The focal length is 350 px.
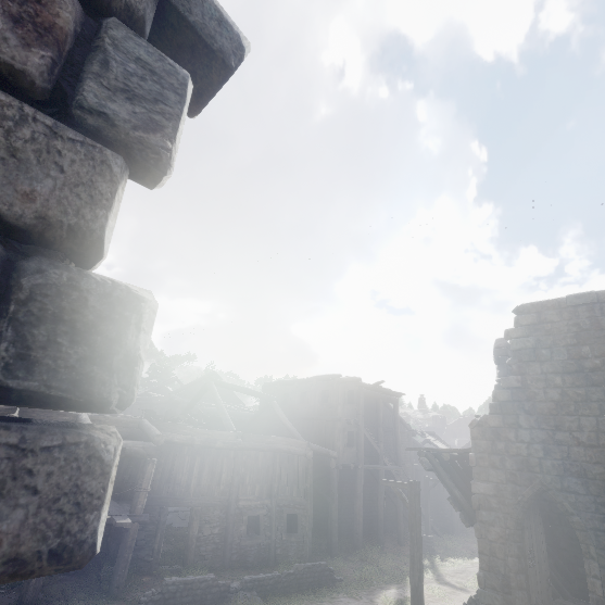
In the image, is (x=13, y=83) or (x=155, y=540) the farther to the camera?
(x=155, y=540)

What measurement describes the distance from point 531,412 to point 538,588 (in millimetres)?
4993

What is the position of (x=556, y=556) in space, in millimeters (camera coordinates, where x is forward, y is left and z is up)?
(12488, -9752, -9760)

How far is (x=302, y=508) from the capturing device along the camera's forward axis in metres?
18.6

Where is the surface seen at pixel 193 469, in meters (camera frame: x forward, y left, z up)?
(15.70, 4.92, -7.68)

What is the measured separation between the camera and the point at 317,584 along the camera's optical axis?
47.3 ft

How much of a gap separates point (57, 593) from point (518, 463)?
14.5 metres

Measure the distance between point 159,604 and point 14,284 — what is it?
45.7 feet

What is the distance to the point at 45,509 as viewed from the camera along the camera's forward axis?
32.5 inches

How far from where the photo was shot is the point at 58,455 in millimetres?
867

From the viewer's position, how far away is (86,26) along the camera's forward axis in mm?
1213

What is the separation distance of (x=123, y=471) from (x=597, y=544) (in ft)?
52.1

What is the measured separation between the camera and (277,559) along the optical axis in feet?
55.1

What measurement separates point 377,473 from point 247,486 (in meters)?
13.5

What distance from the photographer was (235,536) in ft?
52.2

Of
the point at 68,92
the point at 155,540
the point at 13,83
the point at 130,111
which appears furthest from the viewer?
the point at 155,540

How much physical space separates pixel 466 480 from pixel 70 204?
15704 millimetres

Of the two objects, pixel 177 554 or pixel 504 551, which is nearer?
pixel 504 551

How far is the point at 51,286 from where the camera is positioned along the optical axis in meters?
0.92

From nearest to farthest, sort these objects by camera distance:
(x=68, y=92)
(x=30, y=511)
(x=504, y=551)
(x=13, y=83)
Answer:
(x=30, y=511) → (x=13, y=83) → (x=68, y=92) → (x=504, y=551)

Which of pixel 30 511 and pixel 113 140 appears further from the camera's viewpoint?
pixel 113 140

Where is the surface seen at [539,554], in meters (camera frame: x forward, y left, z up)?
(9.95, -7.23, -7.70)

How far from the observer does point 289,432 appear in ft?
70.6
